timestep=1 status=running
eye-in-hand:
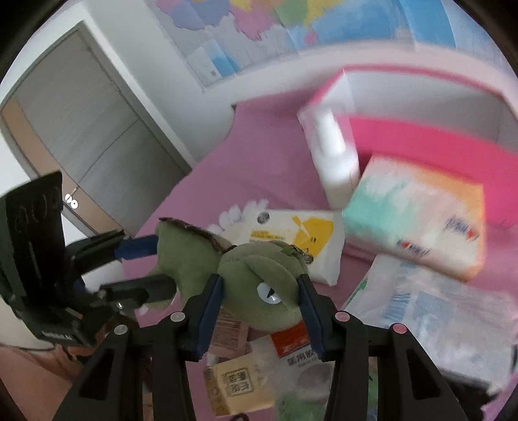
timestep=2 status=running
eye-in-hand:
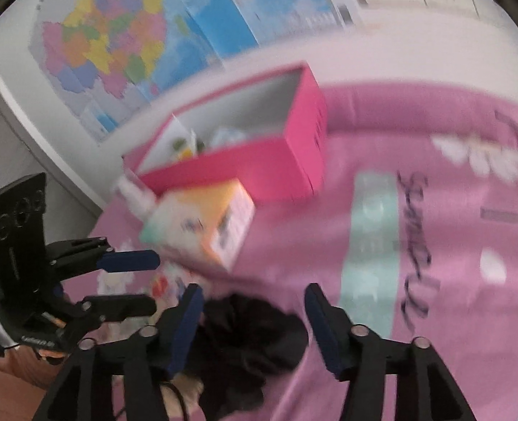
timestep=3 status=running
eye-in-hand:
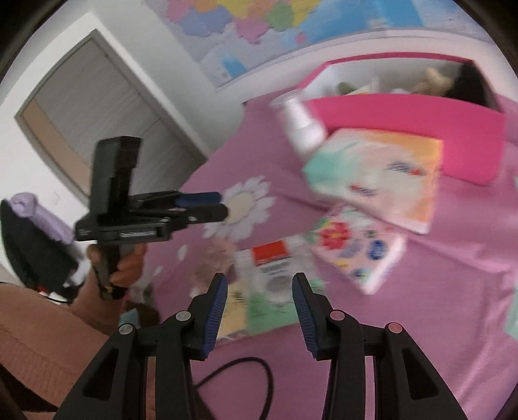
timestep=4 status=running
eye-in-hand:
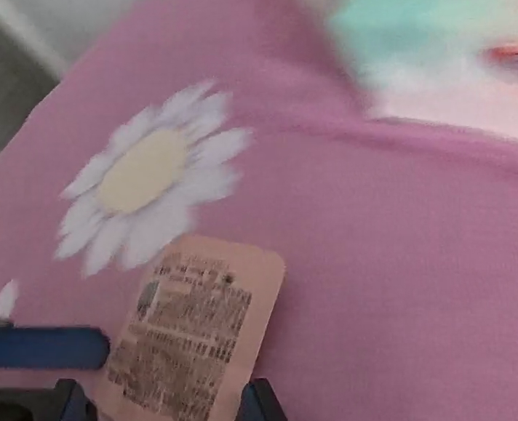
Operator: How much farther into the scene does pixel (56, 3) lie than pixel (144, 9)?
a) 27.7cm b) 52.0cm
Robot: b
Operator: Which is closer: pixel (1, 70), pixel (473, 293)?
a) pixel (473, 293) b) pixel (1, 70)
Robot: a
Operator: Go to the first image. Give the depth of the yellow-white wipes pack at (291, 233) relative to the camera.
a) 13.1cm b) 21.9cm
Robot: b
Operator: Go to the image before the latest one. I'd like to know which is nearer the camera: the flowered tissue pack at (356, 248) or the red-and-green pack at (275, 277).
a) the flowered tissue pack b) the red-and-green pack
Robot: a
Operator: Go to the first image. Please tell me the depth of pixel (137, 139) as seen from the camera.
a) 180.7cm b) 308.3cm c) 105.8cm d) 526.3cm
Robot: c
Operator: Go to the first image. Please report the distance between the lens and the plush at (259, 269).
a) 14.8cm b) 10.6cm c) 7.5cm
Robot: b
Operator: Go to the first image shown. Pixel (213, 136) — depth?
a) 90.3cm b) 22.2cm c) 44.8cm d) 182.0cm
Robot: a
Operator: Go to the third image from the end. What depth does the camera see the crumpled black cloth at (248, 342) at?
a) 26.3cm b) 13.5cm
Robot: b
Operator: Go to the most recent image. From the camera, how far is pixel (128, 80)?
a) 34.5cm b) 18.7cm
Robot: a
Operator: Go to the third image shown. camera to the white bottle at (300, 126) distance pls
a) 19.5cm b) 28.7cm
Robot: a
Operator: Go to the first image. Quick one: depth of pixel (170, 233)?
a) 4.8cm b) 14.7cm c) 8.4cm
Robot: b
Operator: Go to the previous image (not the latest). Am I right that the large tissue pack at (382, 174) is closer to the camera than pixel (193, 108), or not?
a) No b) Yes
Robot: b
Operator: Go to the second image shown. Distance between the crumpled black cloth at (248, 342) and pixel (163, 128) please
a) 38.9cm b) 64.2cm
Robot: a
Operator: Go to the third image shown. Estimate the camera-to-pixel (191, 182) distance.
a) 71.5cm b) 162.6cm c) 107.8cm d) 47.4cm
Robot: d
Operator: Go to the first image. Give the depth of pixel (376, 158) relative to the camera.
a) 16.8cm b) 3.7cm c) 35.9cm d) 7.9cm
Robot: a
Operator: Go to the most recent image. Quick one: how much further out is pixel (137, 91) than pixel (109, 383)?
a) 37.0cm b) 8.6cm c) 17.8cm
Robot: c
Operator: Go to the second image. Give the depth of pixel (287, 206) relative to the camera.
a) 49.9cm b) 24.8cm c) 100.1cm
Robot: b
